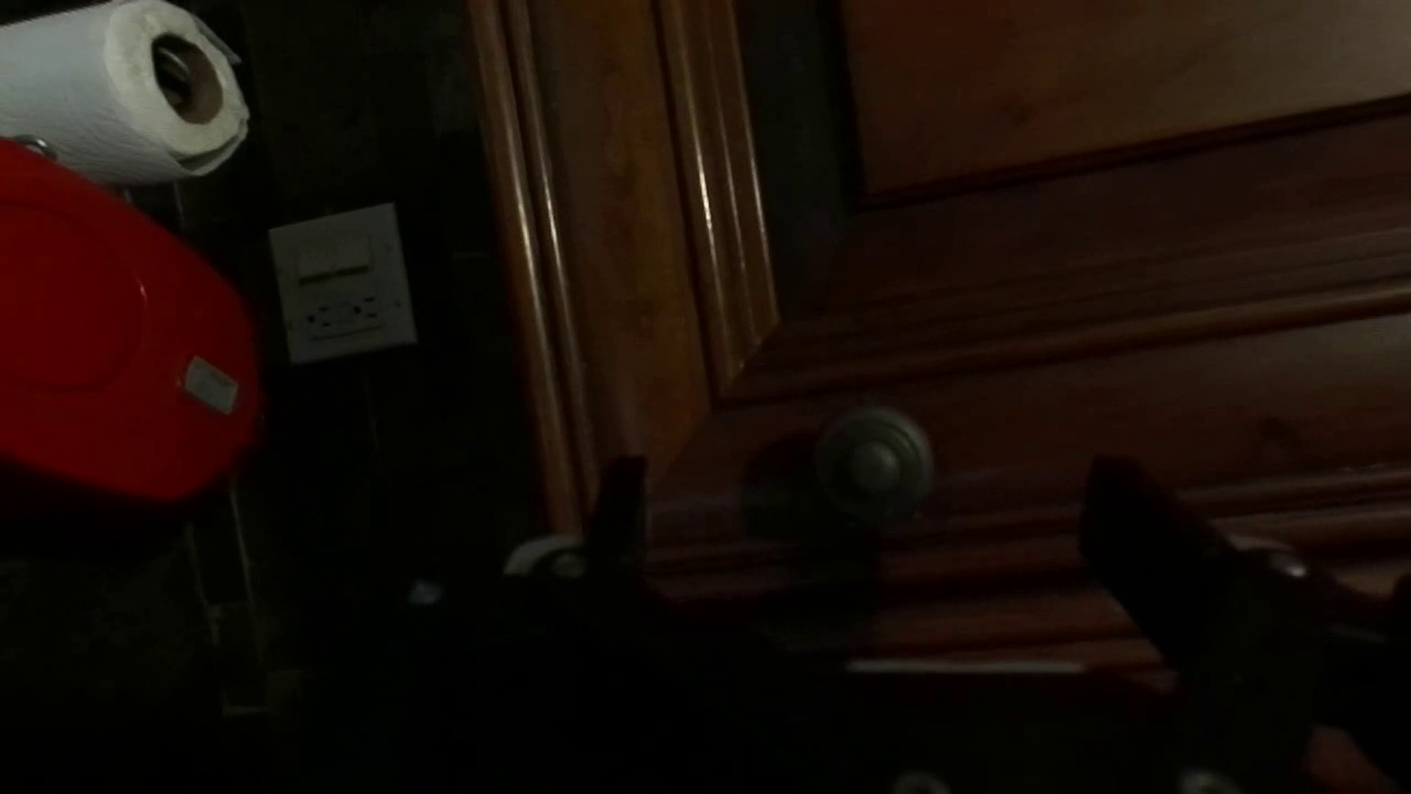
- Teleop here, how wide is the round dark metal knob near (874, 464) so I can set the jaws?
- 26 mm
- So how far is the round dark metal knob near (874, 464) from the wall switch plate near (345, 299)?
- 583 mm
